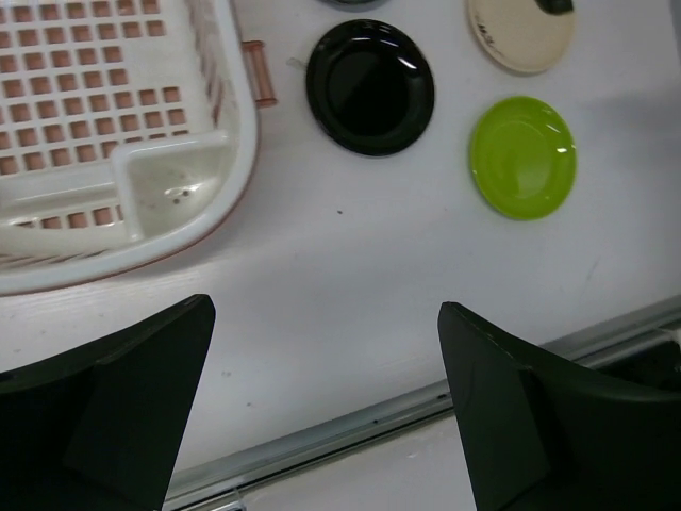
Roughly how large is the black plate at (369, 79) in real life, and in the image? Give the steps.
Real size ≈ 14.7 cm
Edges: (331, 30), (408, 145)
Apparent size = √((408 - 331)² + (145 - 30)²) = 138 px
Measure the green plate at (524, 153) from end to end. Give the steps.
Real size ≈ 15.0 cm
Edges: (523, 97), (523, 219)
Apparent size = 219 - 97 = 122 px
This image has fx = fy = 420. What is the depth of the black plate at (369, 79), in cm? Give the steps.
Distance from the camera = focal length · real size / apparent size = 420 · 14.7 / 138 = 44.7 cm
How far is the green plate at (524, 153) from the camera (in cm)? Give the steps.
Distance from the camera = focal length · real size / apparent size = 420 · 15.0 / 122 = 51.6 cm
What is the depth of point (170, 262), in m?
0.418
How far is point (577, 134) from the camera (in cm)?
54.6
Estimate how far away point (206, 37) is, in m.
0.322
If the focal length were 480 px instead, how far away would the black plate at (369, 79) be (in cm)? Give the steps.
Distance from the camera = focal length · real size / apparent size = 480 · 14.7 / 138 = 51.1 cm
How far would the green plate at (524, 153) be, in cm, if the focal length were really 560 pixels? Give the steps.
Distance from the camera = focal length · real size / apparent size = 560 · 15.0 / 122 = 68.9 cm
